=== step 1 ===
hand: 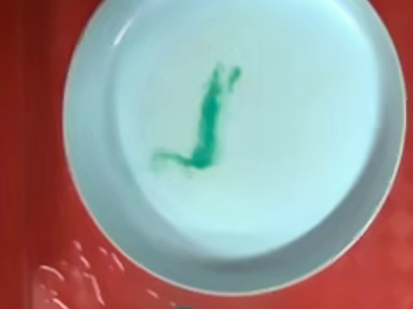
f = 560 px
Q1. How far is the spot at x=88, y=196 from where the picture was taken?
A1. Around 0.326m.

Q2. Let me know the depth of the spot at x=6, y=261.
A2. I'd say 0.353m.

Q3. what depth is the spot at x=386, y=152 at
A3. Looks like 0.277m.

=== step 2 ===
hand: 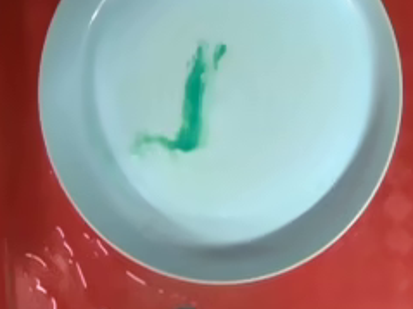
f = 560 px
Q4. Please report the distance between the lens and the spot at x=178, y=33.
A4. Roughly 0.299m.

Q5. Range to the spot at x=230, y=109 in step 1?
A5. I'd say 0.311m.

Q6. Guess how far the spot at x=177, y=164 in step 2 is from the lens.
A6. Estimated at 0.304m.

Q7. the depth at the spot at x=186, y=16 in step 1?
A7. Approximately 0.318m.

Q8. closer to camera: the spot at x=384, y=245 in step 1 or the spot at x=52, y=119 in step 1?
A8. The spot at x=384, y=245 in step 1 is nearer.

